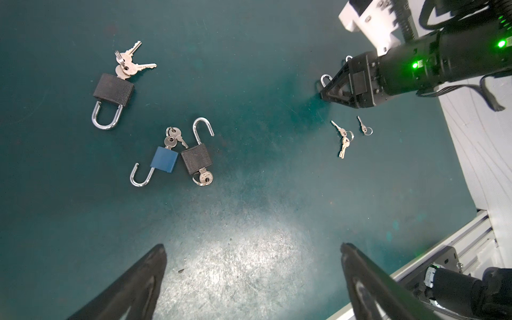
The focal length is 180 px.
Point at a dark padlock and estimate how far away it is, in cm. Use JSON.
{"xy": [114, 89], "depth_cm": 20.5}
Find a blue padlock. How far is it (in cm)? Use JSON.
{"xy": [166, 157], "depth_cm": 21.4}
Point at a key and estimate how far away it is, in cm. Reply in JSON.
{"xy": [173, 132], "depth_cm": 22.9}
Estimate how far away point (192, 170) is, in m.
0.22
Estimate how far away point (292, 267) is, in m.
0.26
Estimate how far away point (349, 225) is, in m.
0.31
